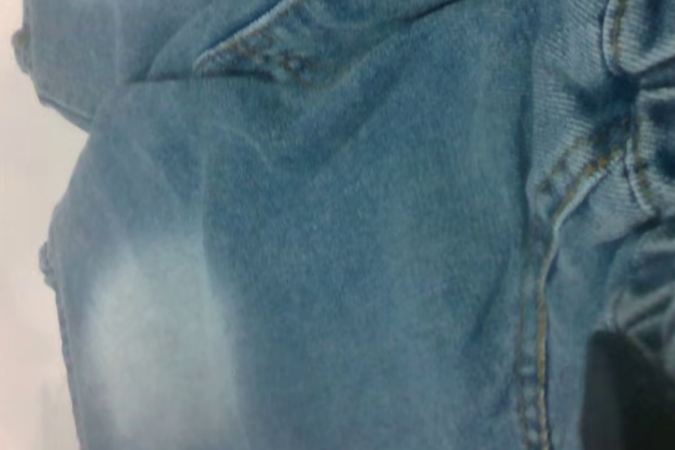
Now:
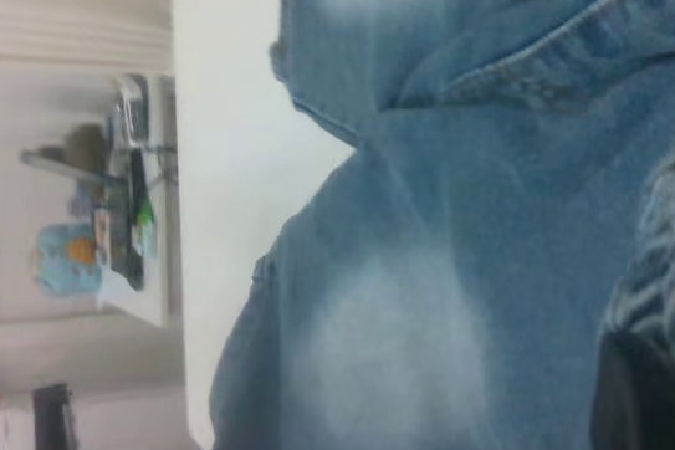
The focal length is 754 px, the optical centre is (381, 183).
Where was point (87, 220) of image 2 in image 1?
out of view
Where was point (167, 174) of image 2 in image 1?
out of view
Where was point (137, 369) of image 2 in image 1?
out of view
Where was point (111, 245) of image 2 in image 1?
out of view
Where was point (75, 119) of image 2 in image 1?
out of view
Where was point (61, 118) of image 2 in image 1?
out of view
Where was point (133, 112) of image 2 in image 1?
out of view
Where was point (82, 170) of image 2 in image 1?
out of view
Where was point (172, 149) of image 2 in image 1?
out of view
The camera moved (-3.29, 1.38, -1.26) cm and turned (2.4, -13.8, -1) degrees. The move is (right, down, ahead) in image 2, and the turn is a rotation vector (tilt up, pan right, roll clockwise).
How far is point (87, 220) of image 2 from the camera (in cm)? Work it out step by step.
In image 1: out of view, so can't triangulate
Depth by eye: about 287.9 cm
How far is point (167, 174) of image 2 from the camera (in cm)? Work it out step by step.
In image 1: out of view, so can't triangulate
Depth by eye: about 176.2 cm
